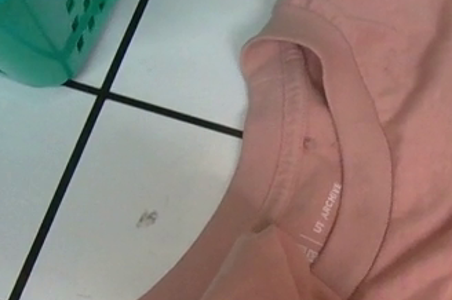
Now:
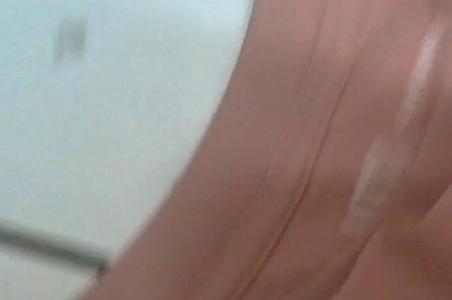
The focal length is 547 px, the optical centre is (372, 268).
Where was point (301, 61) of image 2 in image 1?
[278, 226]
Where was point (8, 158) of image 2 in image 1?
[104, 284]
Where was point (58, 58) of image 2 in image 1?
[136, 226]
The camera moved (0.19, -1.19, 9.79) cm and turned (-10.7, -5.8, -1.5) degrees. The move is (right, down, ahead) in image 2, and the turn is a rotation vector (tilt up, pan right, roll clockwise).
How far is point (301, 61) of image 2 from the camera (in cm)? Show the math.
In image 1: (278, 226)
Lens distortion: small
With the camera's turn undone = (278, 226) rotated by (10.7, 5.8, 1.5) degrees = (335, 120)
Shift in y = 120 - 61 = 59 px
Pixels from centre = 120 - 268 = -148 px
Depth = (focal length × move down - pixels from centre × move ahead) / shift = (547 × (-1.19) - (-148) × 9.79) / 59 = (-650.93 - (-1448.92)) / 59 = 797.99 / 59 = 13.5 cm
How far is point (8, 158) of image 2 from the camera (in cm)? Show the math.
In image 1: (104, 284)
Lens distortion: small
With the camera's turn undone = (104, 284) rotated by (10.7, 5.8, 1.5) degrees = (168, 176)
Shift in x = 168 - 8 = 160 px
Pixels from centre = 168 - 372 = -204 px
Depth = (focal length × move right - pixels from centre × move ahead) / shift = (547 × 0.19 - (-204) × 9.79) / 160 = (103.93 - (-1997.16)) / 160 = 2101.09 / 160 = 13.1 cm
